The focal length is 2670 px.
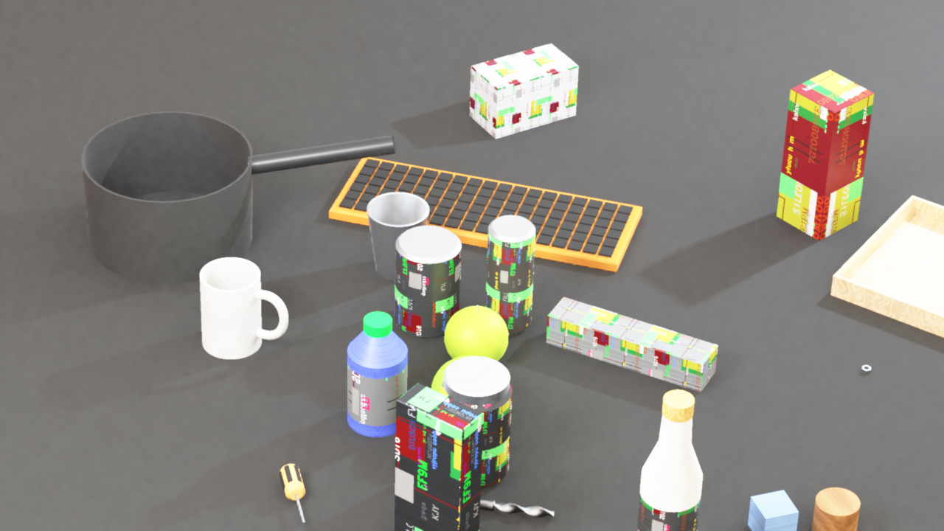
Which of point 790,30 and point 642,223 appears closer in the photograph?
point 642,223

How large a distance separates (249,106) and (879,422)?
38.23 inches

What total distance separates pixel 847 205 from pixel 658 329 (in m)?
0.368

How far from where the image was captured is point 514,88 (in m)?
3.368

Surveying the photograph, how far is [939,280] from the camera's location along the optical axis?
3.157 m

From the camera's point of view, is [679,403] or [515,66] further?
[515,66]

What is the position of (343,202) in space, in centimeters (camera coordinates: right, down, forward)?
(-15.6, -7.6, 323.5)

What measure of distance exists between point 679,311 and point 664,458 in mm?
517

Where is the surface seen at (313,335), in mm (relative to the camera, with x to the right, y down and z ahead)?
(-181, 80, 3037)

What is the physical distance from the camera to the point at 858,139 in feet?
10.436

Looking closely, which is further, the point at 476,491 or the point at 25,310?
the point at 25,310

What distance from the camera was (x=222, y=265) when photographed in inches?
118.07

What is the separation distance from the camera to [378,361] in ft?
9.303

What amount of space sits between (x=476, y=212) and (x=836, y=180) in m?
0.433

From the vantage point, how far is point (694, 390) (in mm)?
2972

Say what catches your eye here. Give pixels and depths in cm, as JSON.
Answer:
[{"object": "block", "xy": [772, 512], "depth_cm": 274.3}, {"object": "keyboard", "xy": [487, 200], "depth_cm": 324.7}]

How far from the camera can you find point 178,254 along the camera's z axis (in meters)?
3.090

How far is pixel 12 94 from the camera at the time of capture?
135.99 inches
